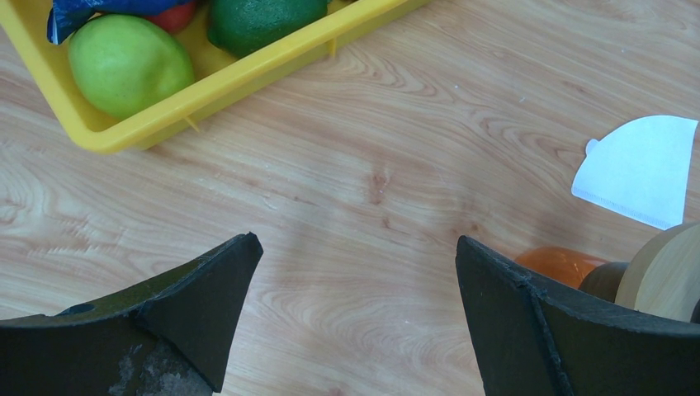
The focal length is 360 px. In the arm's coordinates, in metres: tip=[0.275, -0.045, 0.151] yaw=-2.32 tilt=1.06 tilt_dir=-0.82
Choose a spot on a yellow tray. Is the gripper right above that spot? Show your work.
Yellow tray: at (248, 70)
Where the gripper would land: (331, 251)
Offset right in the picture ≈ -0.060 m
Offset up in the picture ≈ 0.115 m
Picture right, in the arm's axes = (cos(yaw), sin(yaw)) = (cos(-2.32), sin(-2.32)) = (-0.681, -0.732)
Picture up, in the arm's axes = (-sin(yaw), cos(yaw)) = (0.732, -0.681)
Move = offset right × picture right + offset up × picture up = -0.060 × (-0.681, -0.732) + 0.115 × (0.732, -0.681) = (0.125, -0.034) m
Target = tip + move = (0.275, -0.045) + (0.125, -0.034) = (0.400, -0.079) m
Length of the move = √(0.125² + (-0.034)²) = 0.130 m
Lined up (within 0.02 m)? 0.130 ≥ 0.02, so no
